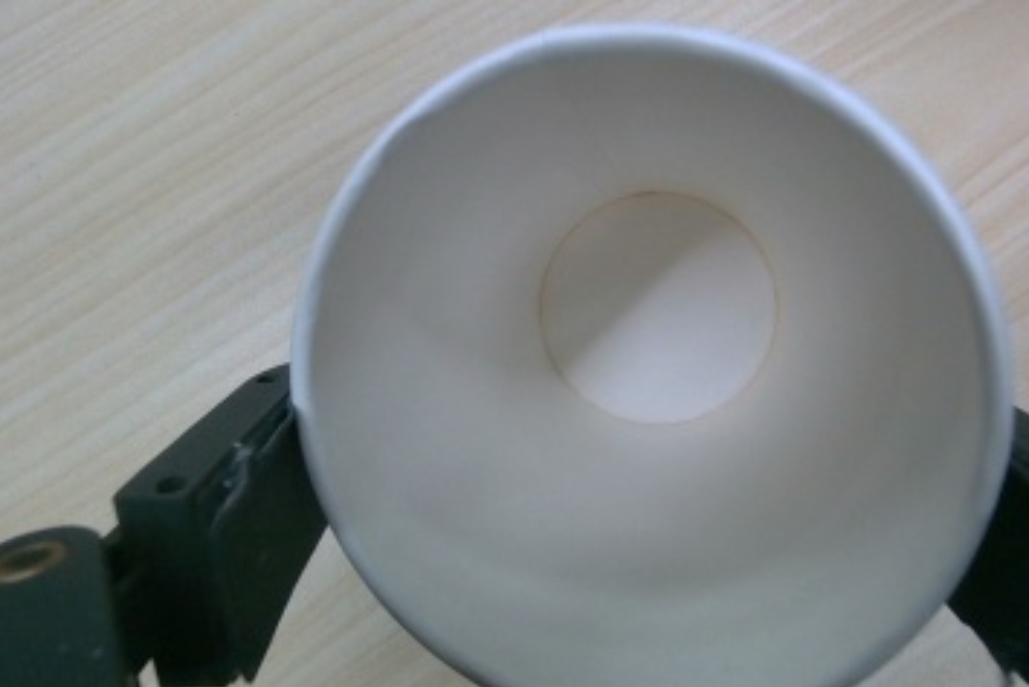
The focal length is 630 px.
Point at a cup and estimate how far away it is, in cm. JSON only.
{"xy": [647, 360], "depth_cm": 14.1}
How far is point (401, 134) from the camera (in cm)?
7.1
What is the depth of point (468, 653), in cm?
7.5
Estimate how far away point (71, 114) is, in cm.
17.9
